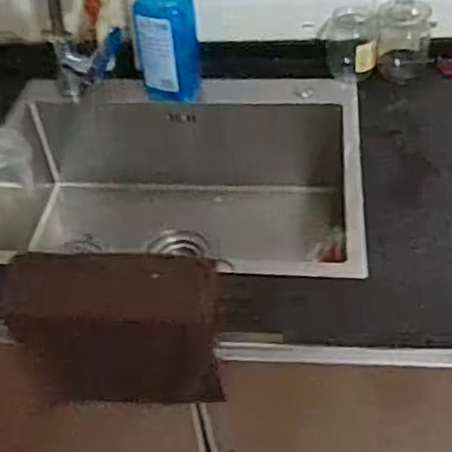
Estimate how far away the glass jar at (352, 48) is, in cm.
120.3
